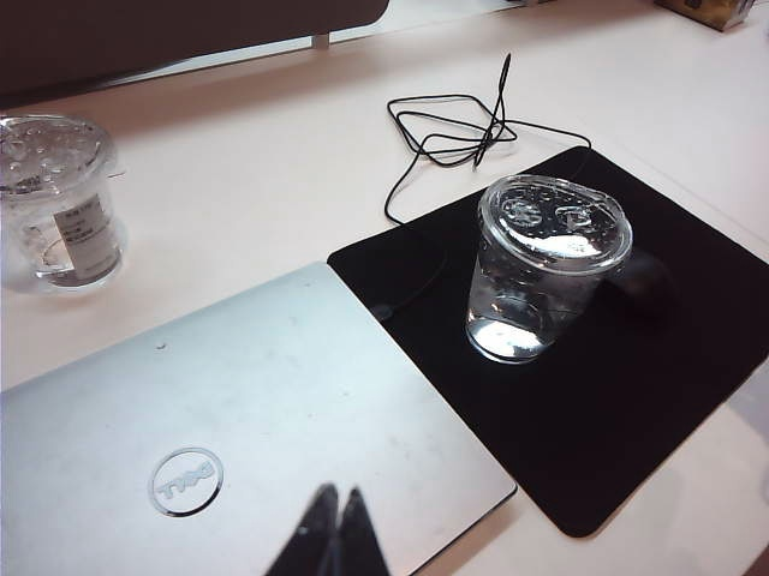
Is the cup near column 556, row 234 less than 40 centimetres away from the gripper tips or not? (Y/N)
Y
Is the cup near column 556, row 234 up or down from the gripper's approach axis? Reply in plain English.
To aim directly at the cup near column 556, row 234, the end effector must shift, in its own frame, down.
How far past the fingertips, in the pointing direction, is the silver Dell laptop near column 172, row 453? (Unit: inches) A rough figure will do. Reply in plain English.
Along the gripper's pointing direction, the silver Dell laptop near column 172, row 453 lies ahead of the fingertips by 7 inches.
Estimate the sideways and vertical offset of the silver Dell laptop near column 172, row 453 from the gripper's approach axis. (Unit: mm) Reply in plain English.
The sideways and vertical offset from the gripper's axis to the silver Dell laptop near column 172, row 453 is 125 millimetres to the left and 164 millimetres down.
